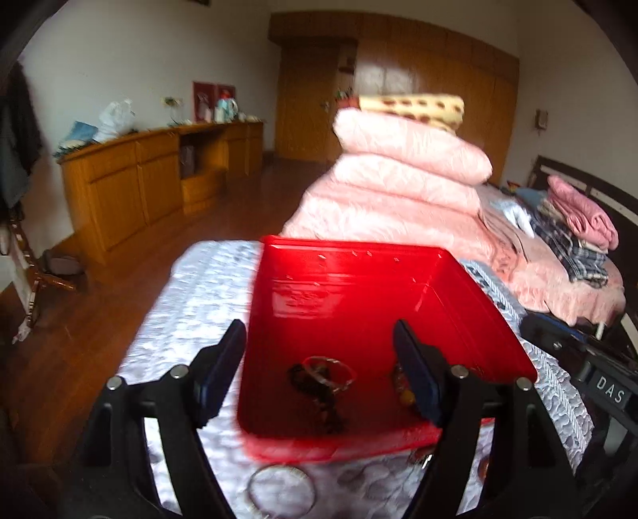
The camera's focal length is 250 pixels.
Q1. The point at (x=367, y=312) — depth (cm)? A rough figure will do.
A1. Its depth is about 29 cm.

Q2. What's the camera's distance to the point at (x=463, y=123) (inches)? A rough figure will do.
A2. Around 100 in.

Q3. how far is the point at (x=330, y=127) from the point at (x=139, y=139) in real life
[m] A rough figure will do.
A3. Looks like 3.00 m.

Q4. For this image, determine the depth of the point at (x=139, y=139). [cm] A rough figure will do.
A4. I'd estimate 103 cm.

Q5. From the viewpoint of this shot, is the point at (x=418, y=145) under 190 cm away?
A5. Yes

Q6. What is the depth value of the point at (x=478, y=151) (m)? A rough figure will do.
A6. Estimated at 0.77 m.

